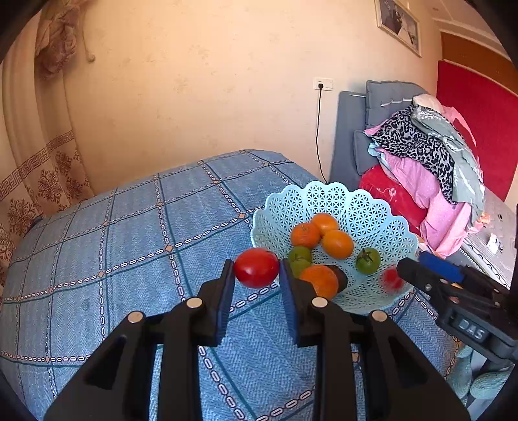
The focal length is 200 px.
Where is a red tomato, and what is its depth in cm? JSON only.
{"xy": [256, 266], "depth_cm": 11.3}
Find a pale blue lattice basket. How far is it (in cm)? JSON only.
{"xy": [365, 218], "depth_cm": 27.7}
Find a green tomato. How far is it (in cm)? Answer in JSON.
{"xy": [367, 260], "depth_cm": 21.0}
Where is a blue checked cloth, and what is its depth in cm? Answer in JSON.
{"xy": [142, 244], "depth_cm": 28.0}
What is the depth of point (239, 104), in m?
1.00
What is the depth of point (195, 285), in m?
0.23
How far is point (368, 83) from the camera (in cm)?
100.5
